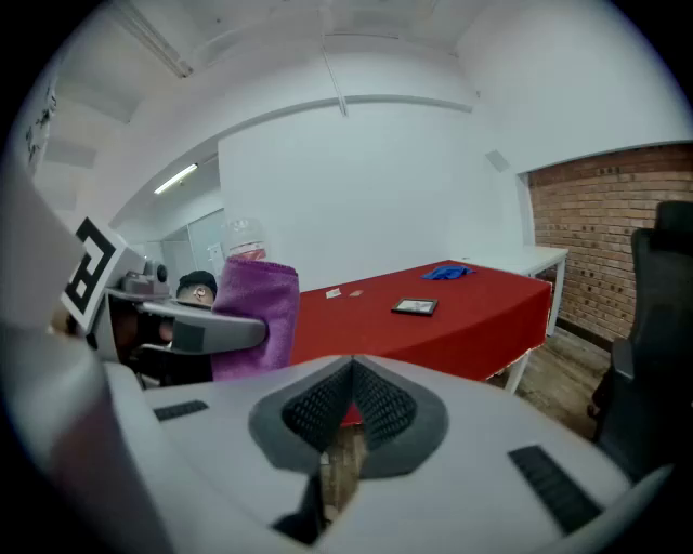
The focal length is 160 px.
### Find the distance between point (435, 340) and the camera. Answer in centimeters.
It's about 40.4cm away.

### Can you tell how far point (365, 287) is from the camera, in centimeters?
Its depth is about 98.9cm.

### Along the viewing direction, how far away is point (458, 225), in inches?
Point (458, 225) sits about 44.3in away.

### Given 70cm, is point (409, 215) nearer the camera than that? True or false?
false

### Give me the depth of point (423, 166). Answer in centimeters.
Its depth is about 104.2cm.

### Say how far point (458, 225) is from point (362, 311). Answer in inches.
~42.1in

